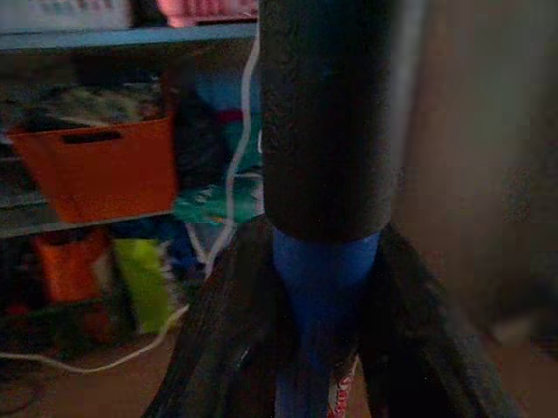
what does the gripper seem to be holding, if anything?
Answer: a blue and black cylindrical object
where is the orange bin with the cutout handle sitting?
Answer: on a shelf
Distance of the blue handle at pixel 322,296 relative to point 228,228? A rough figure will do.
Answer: 68 cm
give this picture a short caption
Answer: gripper in front of cluttered storage shelves
